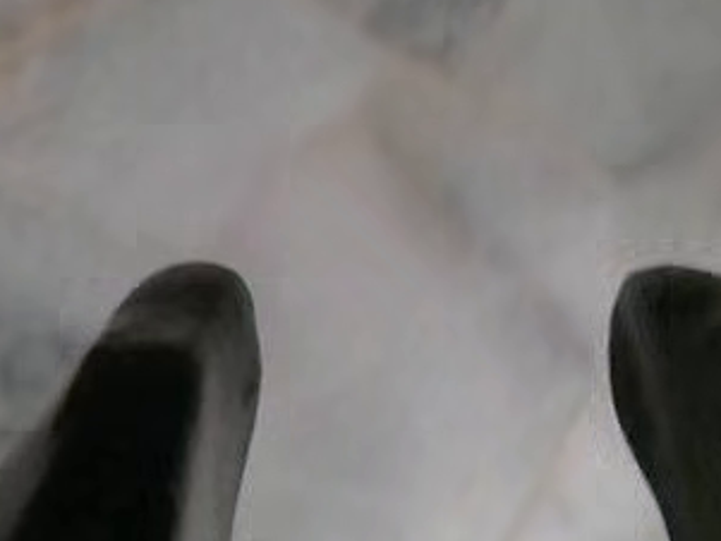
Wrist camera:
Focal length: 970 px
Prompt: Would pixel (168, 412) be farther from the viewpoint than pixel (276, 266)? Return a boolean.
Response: false

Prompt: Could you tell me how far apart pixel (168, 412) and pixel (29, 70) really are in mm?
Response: roughly 676mm

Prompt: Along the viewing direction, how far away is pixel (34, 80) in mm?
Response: roughly 682mm

